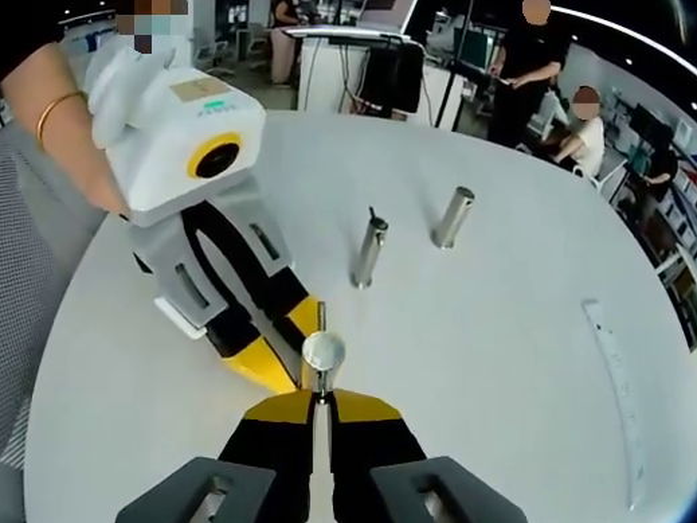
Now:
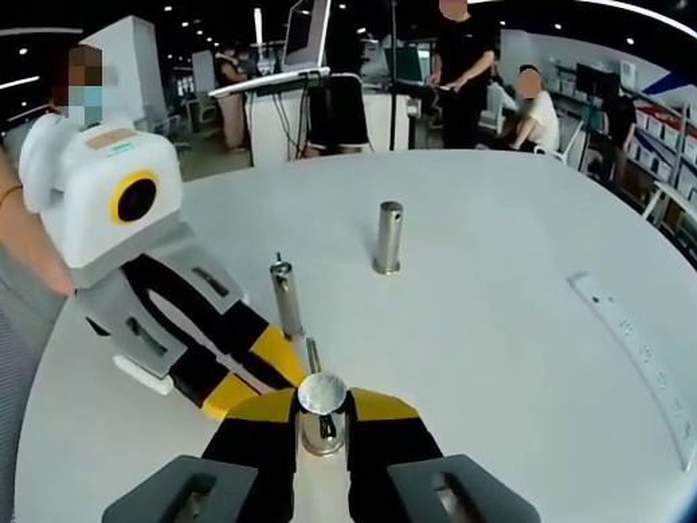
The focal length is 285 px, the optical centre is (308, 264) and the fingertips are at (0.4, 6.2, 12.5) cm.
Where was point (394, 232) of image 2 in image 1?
[460, 215]
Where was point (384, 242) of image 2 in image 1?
[449, 221]
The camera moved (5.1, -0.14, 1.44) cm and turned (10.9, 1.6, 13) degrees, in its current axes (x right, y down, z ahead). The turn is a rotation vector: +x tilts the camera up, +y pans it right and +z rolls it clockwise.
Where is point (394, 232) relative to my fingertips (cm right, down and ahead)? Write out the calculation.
In image 1: (460, 215)
Lens distortion: too large to triangulate
Estimated depth ≈ 22.9 cm
Right of the camera ≈ 7.2 cm
Down from the camera ≈ -2.6 cm
Offset = (right, down, depth) − fingertips = (7.2, -2.6, 22.9) − (0.4, 6.2, 12.5) = (6.8, -8.8, 10.4) cm
If I closed now, would that point be between the fingertips? no
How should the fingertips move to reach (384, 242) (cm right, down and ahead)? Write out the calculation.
In image 1: (449, 221)
Lens distortion: too large to triangulate
Estimated depth ≈ 23.8 cm
Right of the camera ≈ 6.6 cm
Down from the camera ≈ -1.9 cm
Offset = (right, down, depth) − fingertips = (6.6, -1.9, 23.8) − (0.4, 6.2, 12.5) = (6.2, -8.1, 11.3) cm
If I closed now, would that point be between the fingertips? no
